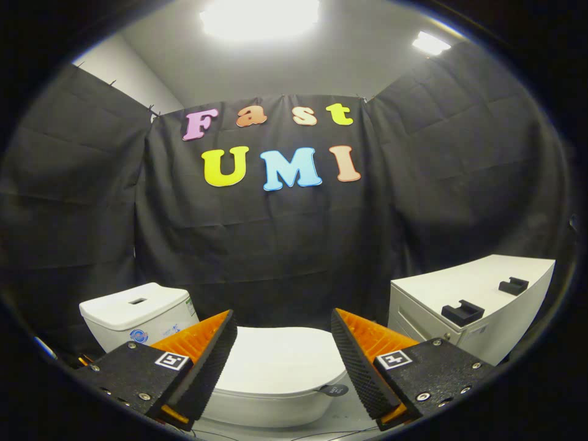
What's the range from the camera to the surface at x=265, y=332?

Estimated at 50.1 cm.

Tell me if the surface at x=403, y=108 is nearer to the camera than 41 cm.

Nope

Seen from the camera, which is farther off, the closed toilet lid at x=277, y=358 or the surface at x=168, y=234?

The surface at x=168, y=234 is deeper.

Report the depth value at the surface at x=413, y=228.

Maybe 99.9 cm.

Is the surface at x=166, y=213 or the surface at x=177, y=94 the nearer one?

The surface at x=166, y=213 is nearer.

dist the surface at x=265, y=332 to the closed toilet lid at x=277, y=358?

Somewhere around 13.4 cm.

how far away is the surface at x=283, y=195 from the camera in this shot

113.9 cm.

